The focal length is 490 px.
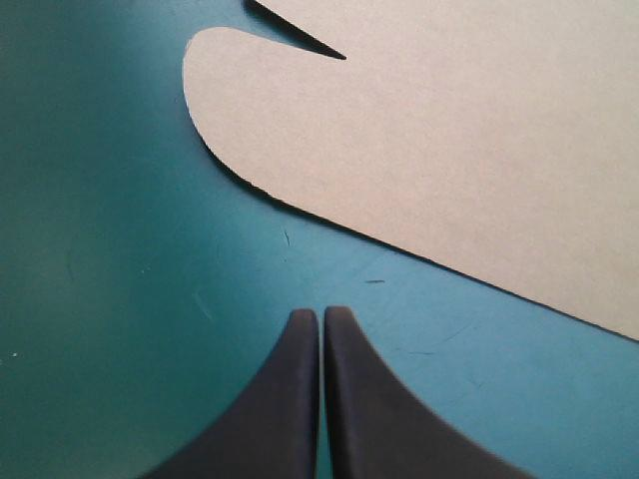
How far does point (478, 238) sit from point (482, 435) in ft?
0.310

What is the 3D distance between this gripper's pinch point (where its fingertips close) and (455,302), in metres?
0.144

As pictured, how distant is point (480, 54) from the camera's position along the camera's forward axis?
30.7 centimetres

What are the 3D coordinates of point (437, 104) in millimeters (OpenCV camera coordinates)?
(73, -66, 294)

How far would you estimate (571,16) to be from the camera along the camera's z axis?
313 millimetres

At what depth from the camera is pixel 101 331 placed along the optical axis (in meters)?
0.253

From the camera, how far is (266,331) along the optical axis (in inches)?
9.72

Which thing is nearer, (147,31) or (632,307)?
(632,307)

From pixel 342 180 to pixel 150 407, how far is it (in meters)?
0.151

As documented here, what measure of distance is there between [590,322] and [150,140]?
0.257m

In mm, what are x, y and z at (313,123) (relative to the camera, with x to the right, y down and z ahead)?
(-1, -55, 295)

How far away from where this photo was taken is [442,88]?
0.298m

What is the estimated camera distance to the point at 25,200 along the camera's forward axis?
0.939 ft

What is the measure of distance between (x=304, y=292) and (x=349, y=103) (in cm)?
12.0

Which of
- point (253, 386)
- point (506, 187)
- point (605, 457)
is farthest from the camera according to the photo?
point (506, 187)

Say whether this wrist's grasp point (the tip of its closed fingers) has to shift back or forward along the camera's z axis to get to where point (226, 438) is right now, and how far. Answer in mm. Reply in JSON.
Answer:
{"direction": "back", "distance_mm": 53}

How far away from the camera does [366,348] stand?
0.095m

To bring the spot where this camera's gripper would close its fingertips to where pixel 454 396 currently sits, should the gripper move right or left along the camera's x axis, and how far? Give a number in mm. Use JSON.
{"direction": "right", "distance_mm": 63}

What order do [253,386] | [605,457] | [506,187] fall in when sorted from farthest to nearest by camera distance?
[506,187]
[605,457]
[253,386]

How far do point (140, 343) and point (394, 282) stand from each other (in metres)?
0.132

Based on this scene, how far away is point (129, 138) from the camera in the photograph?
299mm

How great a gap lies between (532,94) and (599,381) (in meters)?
0.161

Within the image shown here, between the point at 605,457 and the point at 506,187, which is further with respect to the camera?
the point at 506,187

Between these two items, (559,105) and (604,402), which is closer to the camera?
(604,402)

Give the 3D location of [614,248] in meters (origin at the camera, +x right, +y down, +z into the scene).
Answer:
(0.151, 0.017, 0.252)

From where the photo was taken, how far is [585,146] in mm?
276

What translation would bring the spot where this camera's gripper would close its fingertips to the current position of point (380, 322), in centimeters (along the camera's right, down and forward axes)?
(3.1, 2.2, 12.5)
